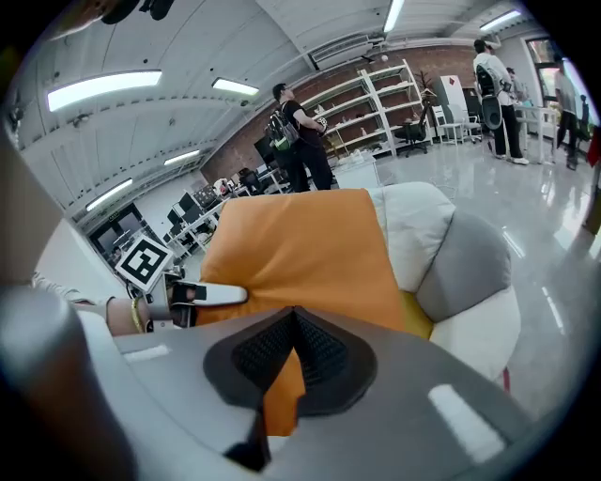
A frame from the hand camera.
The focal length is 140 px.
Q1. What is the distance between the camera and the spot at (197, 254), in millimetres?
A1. 3505 mm

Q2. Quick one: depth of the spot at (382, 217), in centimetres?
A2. 45.7 cm

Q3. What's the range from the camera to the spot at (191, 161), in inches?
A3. 164.6 in

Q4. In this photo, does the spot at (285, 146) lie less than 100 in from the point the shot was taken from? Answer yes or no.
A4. Yes

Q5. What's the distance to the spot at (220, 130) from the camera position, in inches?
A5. 146.0 in

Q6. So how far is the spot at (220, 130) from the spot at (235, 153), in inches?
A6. 38.0 in

